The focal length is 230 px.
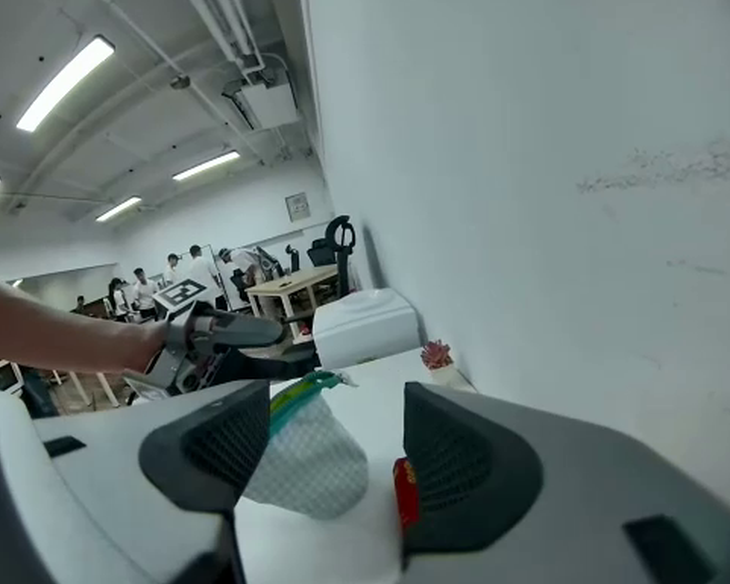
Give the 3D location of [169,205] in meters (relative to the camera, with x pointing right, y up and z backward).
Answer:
(-4.380, 1.910, -3.832)

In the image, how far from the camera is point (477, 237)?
11.17 inches

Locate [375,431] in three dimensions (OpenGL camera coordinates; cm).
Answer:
(2.2, -23.5, -36.1)

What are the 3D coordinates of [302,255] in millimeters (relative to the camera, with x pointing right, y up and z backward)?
(-1366, 800, -4872)

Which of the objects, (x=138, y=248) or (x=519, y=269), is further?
(x=138, y=248)

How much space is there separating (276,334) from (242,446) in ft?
0.559

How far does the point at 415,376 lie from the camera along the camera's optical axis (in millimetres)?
475

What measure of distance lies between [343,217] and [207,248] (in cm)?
472.9

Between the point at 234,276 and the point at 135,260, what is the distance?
9.118ft

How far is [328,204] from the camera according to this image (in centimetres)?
470.2

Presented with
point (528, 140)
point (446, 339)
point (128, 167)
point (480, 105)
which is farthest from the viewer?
point (128, 167)

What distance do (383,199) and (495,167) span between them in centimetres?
50.4

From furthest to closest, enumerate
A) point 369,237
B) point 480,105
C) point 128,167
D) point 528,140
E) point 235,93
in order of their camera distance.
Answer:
point 128,167 → point 235,93 → point 369,237 → point 480,105 → point 528,140

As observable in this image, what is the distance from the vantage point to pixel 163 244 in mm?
4007

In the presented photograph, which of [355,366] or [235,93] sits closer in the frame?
[355,366]

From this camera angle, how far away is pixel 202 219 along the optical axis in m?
4.127

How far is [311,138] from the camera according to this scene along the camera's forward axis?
356.7cm

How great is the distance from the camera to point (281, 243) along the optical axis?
4.695m

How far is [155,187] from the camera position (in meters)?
3.468

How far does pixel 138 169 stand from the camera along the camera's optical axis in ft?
8.756

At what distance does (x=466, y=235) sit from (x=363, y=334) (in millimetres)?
381

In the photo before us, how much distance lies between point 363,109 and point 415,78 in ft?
1.153

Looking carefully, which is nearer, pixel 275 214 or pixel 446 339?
pixel 446 339
